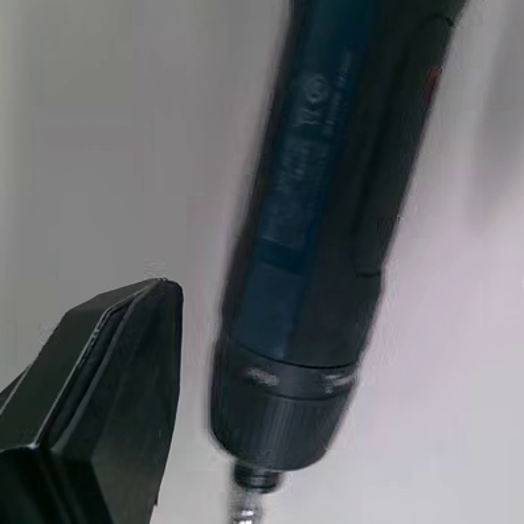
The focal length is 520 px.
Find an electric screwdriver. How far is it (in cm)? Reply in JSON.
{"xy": [376, 7], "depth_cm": 9.7}
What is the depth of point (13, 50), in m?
0.141
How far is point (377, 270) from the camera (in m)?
0.115
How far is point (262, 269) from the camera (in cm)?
10.9
